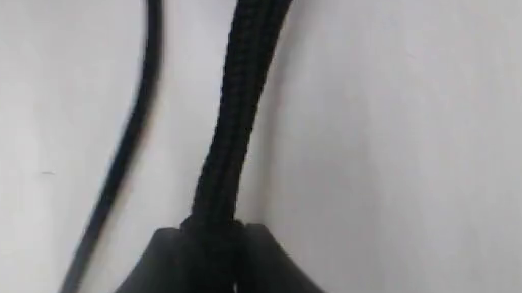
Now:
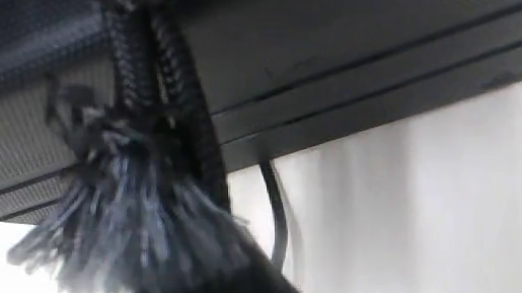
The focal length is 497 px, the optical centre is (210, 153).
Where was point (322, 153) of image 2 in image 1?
out of view
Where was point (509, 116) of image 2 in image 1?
out of view
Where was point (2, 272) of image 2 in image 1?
out of view
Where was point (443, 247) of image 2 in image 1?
out of view
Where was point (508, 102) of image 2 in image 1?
out of view
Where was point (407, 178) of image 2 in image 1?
out of view
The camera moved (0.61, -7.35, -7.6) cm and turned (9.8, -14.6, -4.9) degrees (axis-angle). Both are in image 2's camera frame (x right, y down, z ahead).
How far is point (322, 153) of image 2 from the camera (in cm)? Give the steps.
In image 1: out of view, so can't triangulate
Estimated depth ≈ 27.3 cm
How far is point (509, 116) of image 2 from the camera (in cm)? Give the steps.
In image 1: out of view, so can't triangulate
Estimated depth ≈ 24.4 cm
